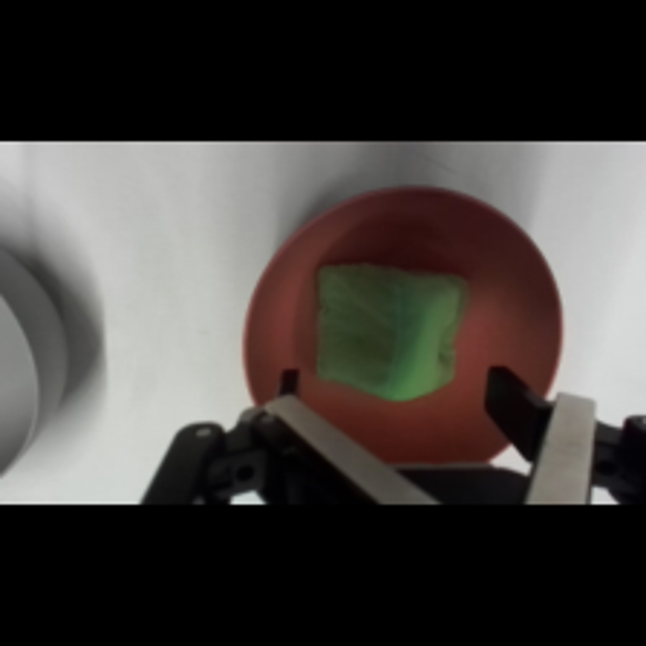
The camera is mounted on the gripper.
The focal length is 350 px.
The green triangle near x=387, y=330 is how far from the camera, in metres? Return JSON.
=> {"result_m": 0.211}
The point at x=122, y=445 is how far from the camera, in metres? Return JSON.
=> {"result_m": 0.269}
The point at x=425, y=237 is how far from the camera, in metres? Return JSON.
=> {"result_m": 0.219}
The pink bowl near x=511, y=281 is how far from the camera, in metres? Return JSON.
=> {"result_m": 0.204}
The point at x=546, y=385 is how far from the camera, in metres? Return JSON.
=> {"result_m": 0.200}
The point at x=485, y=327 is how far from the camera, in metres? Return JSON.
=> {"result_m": 0.231}
